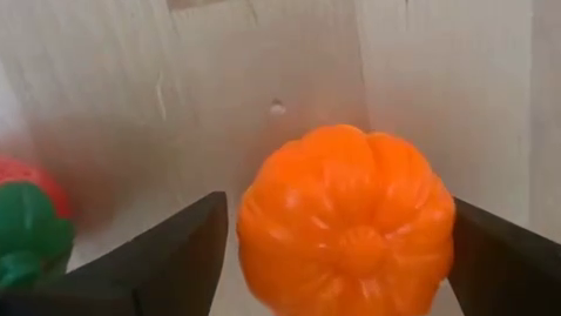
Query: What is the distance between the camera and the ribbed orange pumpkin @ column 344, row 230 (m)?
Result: 0.084 m
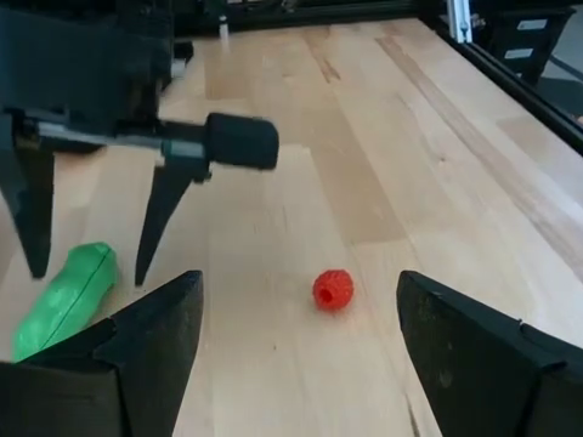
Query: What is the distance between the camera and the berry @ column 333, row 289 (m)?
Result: 0.231 m
